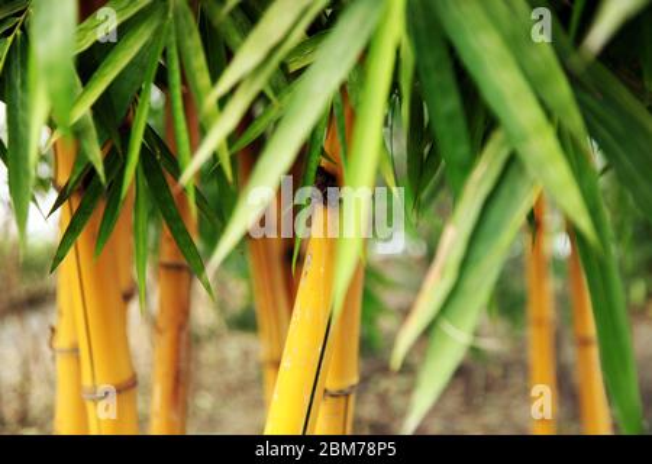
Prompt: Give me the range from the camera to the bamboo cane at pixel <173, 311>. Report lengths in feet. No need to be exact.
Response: 6

